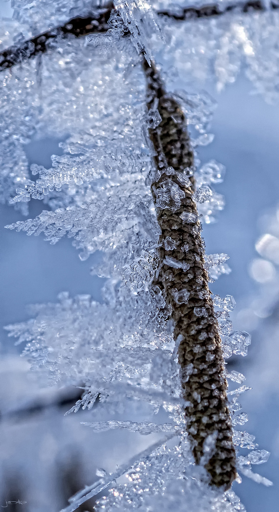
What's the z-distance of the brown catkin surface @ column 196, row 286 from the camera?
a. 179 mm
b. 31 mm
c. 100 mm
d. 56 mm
b

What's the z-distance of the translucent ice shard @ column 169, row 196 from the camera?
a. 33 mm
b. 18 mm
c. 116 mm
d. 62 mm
a

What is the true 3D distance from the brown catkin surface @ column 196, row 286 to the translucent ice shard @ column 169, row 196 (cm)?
0.7 cm

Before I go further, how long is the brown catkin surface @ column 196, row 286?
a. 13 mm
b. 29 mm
b

